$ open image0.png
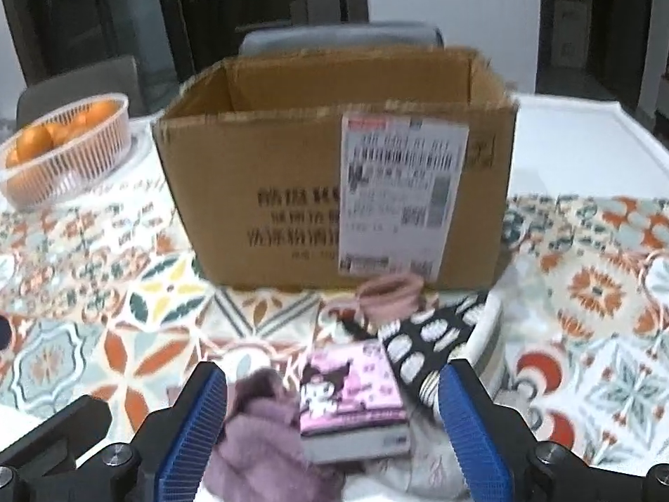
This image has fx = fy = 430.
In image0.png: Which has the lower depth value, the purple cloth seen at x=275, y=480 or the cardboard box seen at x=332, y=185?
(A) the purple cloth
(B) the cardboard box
A
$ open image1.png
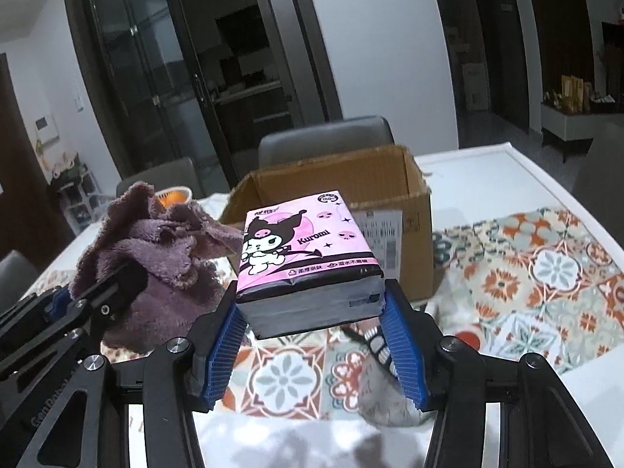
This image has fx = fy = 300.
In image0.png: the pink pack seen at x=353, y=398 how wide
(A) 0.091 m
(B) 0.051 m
B
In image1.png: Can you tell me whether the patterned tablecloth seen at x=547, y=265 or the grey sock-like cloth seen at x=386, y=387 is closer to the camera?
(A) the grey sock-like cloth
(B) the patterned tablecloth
A
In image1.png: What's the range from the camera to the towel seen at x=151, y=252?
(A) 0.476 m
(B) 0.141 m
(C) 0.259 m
B
